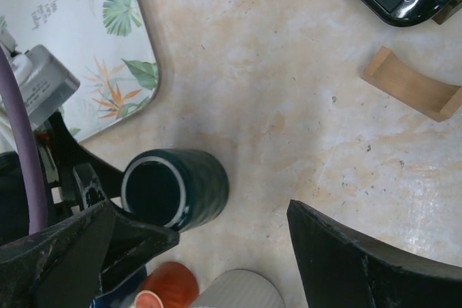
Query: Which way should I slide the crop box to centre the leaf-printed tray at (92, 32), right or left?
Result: Left.
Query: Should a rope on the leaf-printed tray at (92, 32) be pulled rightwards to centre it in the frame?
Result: Yes.
